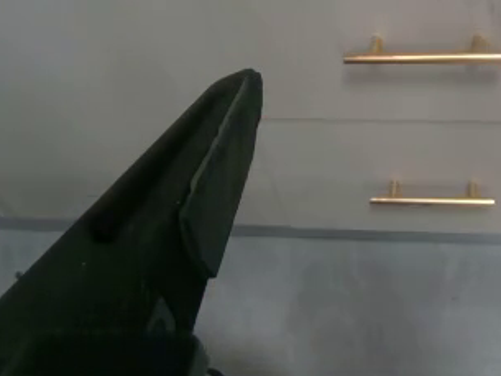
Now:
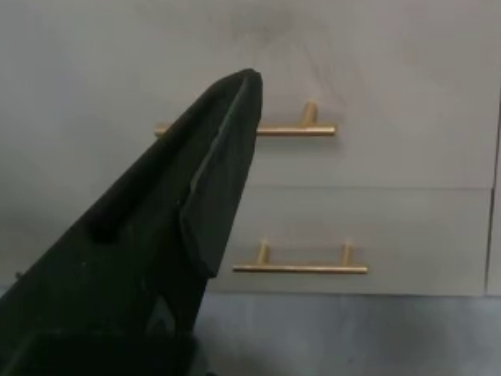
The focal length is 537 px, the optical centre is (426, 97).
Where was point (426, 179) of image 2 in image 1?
out of view
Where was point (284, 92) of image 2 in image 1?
[459, 24]
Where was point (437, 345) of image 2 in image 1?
out of view
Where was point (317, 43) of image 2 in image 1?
out of view
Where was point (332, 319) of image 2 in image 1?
[435, 263]
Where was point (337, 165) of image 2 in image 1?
[484, 99]
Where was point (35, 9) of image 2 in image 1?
out of view
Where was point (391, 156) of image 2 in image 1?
out of view
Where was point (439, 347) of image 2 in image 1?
out of view
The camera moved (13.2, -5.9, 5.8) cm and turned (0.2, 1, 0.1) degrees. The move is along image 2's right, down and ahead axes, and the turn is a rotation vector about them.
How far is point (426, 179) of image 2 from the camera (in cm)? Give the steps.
Match in image 1: out of view, so can't triangulate
Estimated depth ≈ 50.9 cm
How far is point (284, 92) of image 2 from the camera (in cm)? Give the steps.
Match in image 1: (459, 24)
Lens distortion: small
Corrected for the turn = (459, 24) rotated by (-0.2, -1, -0.1) degrees = (449, 26)
Disparity in x = 449 - 284 = 165 px
Pixels from centre = 449 - 426 = 23 px
Depth = (focal length · move right - pixels from centre · move ahead) / disparity = (537 · 13.2 - 23 · 5.8) / 165 = (7088.4 - 133.4) / 165 = 6955 / 165 = 42.2 cm
